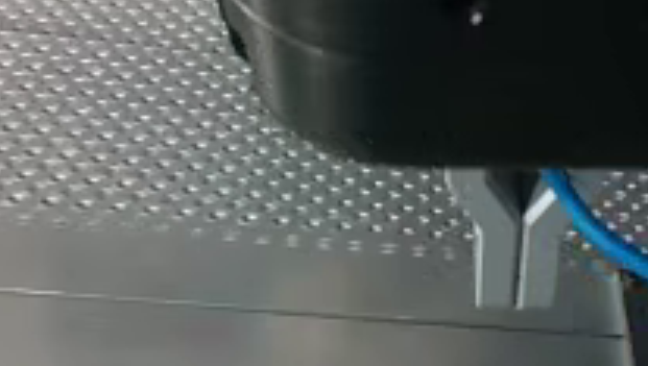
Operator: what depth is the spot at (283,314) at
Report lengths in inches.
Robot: 22.2 in.
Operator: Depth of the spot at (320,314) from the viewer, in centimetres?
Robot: 56.5 cm.
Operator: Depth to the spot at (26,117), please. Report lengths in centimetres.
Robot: 66.2 cm.
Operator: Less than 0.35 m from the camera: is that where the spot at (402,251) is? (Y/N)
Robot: N.
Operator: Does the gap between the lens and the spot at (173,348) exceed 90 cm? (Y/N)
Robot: N.
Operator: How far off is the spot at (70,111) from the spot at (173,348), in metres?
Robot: 0.207 m.
